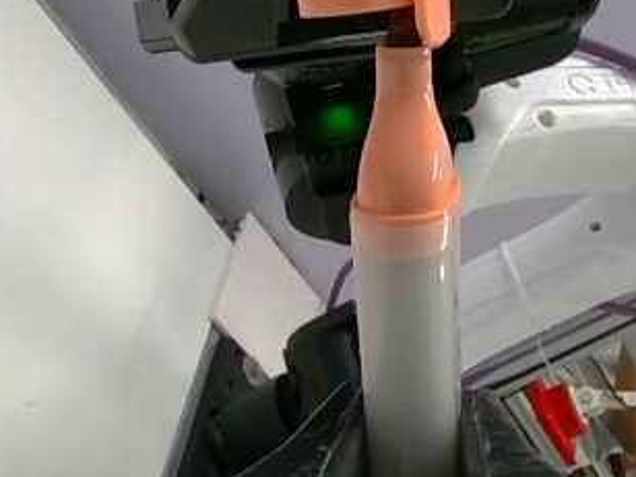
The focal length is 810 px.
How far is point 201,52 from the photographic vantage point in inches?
6.77

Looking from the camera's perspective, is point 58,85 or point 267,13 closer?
point 267,13

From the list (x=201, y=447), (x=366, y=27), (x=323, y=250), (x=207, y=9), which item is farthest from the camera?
(x=323, y=250)

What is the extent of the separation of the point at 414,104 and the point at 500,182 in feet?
0.835

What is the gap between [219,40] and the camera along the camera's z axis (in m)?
0.166

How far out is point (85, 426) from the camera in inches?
18.73

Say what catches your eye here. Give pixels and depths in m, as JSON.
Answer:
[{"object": "orange marker", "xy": [403, 321], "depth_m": 0.113}]

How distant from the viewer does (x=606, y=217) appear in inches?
17.63

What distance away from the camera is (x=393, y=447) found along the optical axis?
0.121 metres

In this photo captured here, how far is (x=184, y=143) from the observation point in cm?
79.0

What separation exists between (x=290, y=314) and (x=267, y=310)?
41mm

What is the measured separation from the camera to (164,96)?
0.770 m

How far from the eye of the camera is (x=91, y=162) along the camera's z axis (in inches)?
24.63

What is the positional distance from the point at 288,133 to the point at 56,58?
40.4cm

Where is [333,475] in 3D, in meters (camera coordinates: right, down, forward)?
(0.002, 0.030, 0.101)

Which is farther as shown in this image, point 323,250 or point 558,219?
point 323,250

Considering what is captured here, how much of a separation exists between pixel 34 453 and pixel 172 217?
0.941 ft

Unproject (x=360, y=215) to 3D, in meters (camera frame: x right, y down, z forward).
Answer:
(0.006, -0.003, 0.112)
